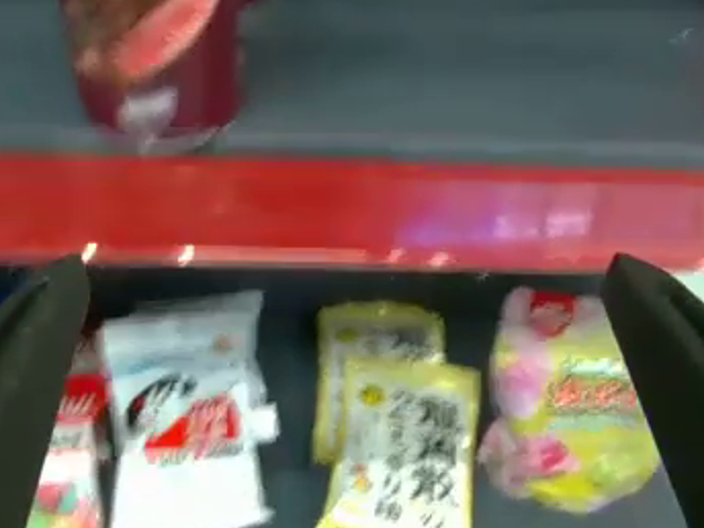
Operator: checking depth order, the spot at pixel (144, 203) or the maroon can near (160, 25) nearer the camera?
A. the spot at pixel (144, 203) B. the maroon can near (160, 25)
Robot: B.
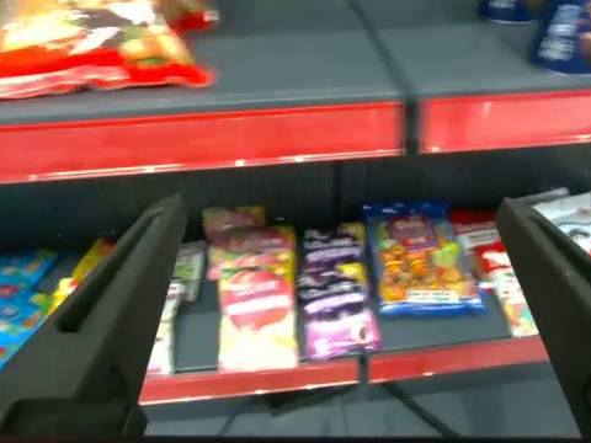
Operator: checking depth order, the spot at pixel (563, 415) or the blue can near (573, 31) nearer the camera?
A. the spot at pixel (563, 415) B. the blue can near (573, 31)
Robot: B.
